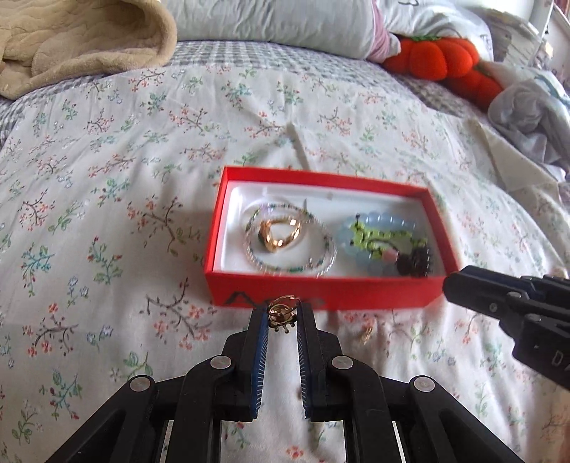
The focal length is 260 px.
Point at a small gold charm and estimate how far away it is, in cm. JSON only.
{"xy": [281, 309], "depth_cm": 12.3}
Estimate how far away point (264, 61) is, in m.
0.402
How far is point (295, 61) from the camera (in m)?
0.449
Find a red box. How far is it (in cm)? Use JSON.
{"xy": [232, 290], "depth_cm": 16.1}
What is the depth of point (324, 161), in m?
0.297
